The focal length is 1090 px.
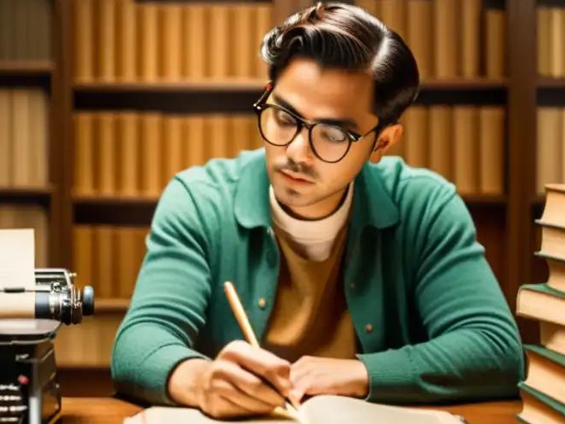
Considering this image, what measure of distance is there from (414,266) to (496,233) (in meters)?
1.81

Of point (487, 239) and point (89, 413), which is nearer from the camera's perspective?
point (89, 413)

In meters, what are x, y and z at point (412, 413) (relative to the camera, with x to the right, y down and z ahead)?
(0.17, 0.27, 1.44)

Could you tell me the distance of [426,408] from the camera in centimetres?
156

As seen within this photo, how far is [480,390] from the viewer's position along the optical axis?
1643 millimetres

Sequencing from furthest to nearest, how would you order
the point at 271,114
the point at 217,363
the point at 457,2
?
the point at 457,2
the point at 271,114
the point at 217,363

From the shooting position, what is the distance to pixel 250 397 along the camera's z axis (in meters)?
1.36

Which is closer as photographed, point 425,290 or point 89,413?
point 89,413

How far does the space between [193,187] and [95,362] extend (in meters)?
1.82

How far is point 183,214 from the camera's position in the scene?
1.89m

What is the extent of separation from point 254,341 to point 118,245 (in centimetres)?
219

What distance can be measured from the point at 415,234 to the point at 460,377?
1.26ft

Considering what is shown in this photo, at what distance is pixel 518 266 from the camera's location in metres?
3.60

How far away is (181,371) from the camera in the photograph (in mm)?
1524

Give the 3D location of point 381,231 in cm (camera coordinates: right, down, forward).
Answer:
(18, 4, 194)

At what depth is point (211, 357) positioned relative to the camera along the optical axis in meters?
1.96

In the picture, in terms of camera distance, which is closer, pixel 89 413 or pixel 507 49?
pixel 89 413

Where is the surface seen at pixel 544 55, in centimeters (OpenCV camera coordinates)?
(86, -51, 358)

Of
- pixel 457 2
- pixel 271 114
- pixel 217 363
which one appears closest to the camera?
pixel 217 363

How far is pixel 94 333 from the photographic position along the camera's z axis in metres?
3.63

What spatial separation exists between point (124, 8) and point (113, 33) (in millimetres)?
91

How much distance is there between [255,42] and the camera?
11.6 ft

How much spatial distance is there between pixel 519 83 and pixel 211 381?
7.92ft
